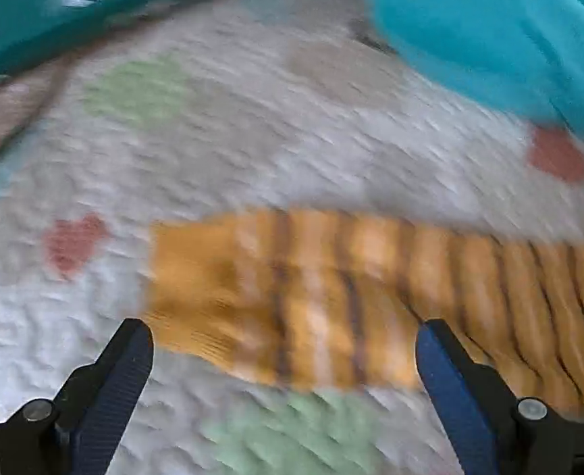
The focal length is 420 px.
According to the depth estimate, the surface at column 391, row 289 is 0.249 m from the camera.
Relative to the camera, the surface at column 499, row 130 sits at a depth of 0.356 m.
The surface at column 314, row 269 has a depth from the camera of 0.244 m.
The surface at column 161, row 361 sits 0.214 m from the camera.
